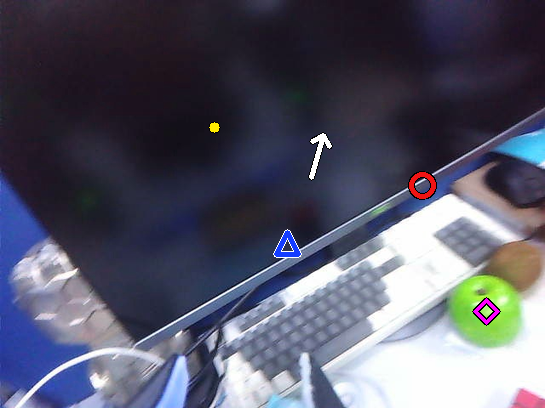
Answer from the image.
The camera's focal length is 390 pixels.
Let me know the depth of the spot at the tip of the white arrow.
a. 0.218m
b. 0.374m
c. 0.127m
b
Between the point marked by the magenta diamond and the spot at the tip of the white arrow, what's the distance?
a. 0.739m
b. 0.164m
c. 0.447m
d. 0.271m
d
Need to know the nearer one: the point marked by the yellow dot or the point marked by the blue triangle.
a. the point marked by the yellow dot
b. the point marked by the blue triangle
a
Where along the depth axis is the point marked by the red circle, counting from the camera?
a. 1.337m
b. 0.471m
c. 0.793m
b
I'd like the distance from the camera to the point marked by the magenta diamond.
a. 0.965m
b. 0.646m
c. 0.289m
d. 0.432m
d
